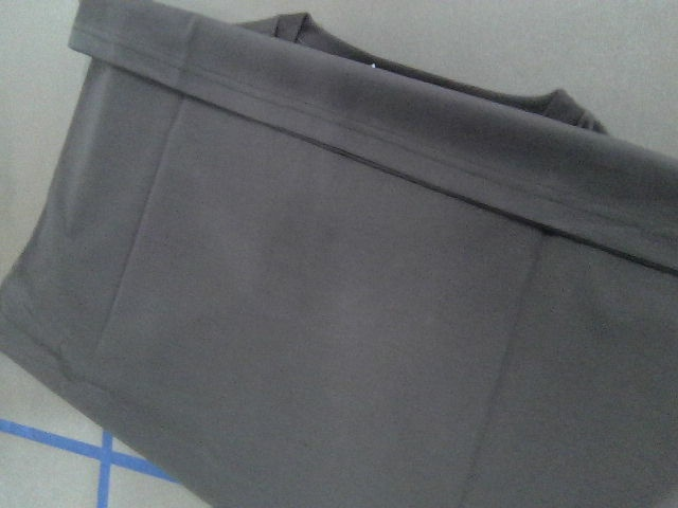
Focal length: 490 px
further back: the point at (603, 456) or the point at (146, 150)	The point at (146, 150).
distance from camera to the point at (582, 199)	27.0 cm.
the point at (645, 285) z distance from camera	26.0 cm.
